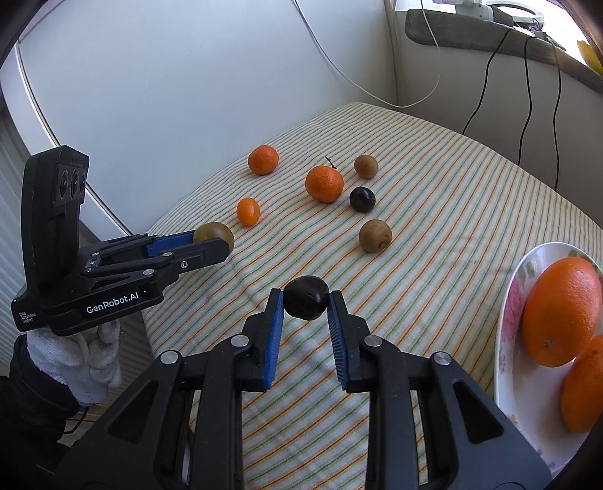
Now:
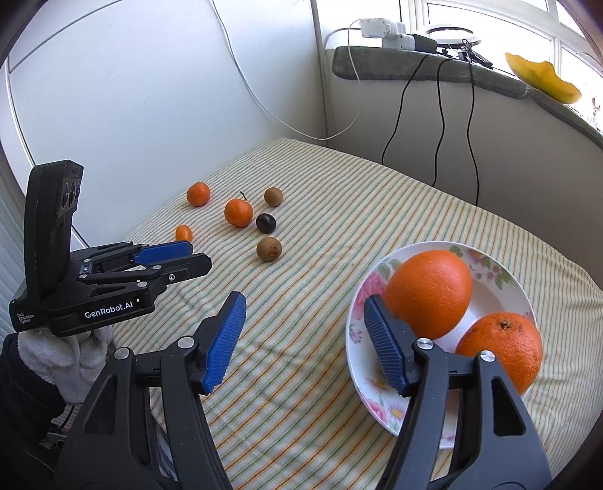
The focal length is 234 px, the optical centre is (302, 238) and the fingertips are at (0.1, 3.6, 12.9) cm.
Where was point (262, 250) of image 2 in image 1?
[370, 238]
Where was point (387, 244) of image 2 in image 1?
[505, 239]
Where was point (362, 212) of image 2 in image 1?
[472, 195]
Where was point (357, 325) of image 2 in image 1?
[504, 349]
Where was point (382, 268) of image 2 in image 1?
[520, 274]
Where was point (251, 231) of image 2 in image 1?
[342, 209]
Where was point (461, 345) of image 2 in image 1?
[570, 375]
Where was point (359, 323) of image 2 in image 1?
[505, 347]
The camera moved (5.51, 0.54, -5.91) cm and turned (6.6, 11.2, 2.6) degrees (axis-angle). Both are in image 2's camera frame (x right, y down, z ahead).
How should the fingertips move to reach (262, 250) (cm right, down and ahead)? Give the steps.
Same point in image 1: (370, 238)
Lens distortion: small
With the camera's turn undone = (370, 238) rotated by (-6.6, -11.2, -2.6) degrees = (323, 263)
Parallax in x = 323 - 262 = 61 px
Pixels from centre = 323 - 302 = 21 px
Depth = (focal length · move right - pixels from centre · move ahead) / parallax = (234 · 5.51 - 21 · (-5.91)) / 61 = (1289.34 - (-124.11)) / 61 = 1413.45 / 61 = 23.2 cm
Right of the camera = (x - centre x) · depth / focal length = (262 - 302) · 23.2 / 234 = -4.0 cm
Down from the camera = (y - centre y) · depth / focal length = (250 - 238) · 23.2 / 234 = 1.2 cm
From the fingertips = (right, down, depth) - fingertips = (-4.0, 1.2, 23.2) - (0.1, 3.6, 12.9) = (-4.1, -2.4, 10.3) cm
Would closing now pinch that exact spot? no
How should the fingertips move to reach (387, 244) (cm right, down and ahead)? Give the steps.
Same point in image 1: (505, 239)
Lens distortion: too large to triangulate
Depth by eye ≈ 23.5 cm
Right of the camera ≈ 9.1 cm
Down from the camera ≈ 0.7 cm
From the fingertips = (right, down, depth) - fingertips = (9.1, 0.7, 23.5) - (0.1, 3.6, 12.9) = (9.0, -2.9, 10.6) cm
Would closing now pinch that exact spot? no
